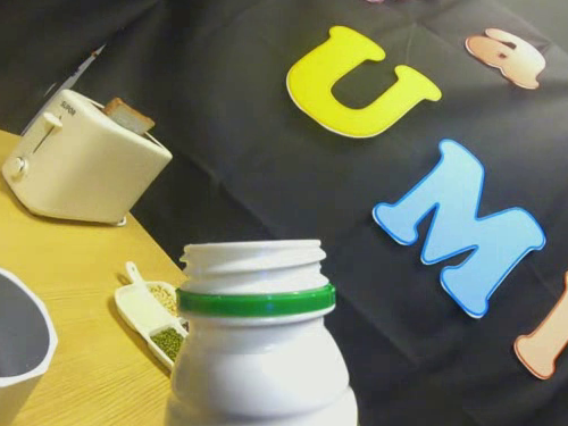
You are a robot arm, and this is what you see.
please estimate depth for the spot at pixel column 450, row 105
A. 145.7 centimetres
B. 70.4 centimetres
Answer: B. 70.4 centimetres
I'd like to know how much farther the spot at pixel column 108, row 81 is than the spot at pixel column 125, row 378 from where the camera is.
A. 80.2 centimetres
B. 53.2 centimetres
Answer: B. 53.2 centimetres
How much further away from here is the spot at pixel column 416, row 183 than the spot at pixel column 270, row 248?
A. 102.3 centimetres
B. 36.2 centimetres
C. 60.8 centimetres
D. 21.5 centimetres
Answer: C. 60.8 centimetres
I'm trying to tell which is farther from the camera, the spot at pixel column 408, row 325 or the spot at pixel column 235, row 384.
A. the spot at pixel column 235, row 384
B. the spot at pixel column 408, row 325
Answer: B. the spot at pixel column 408, row 325
